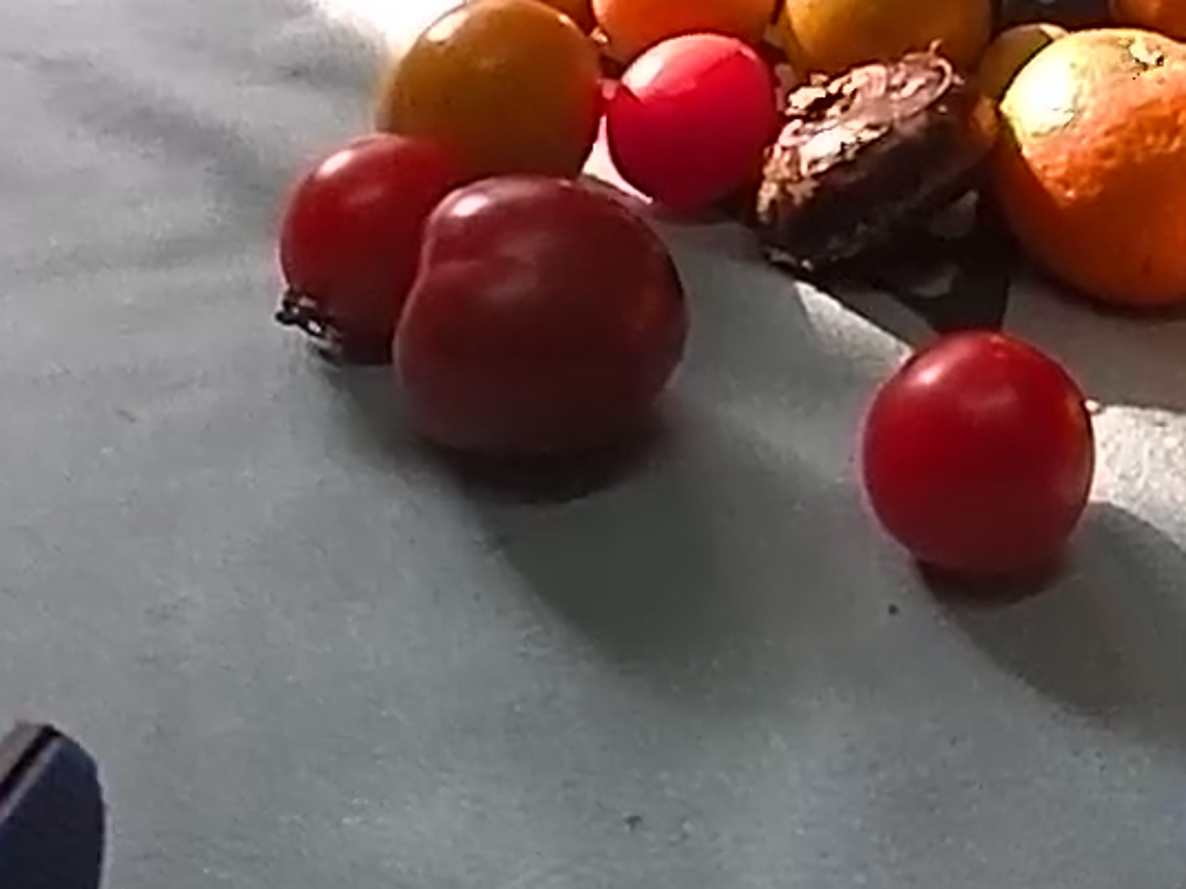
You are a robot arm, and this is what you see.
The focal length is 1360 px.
- Which has the shorter real-world length, the smaller red fruit located at x=702, y=102 or the orange fruit located at x=1131, y=173?
= smaller red fruit
- Is the orange fruit located at x=1131, y=173 positioned on the right or on the left of the smaller red fruit located at x=702, y=102, as seen in the image?
= right
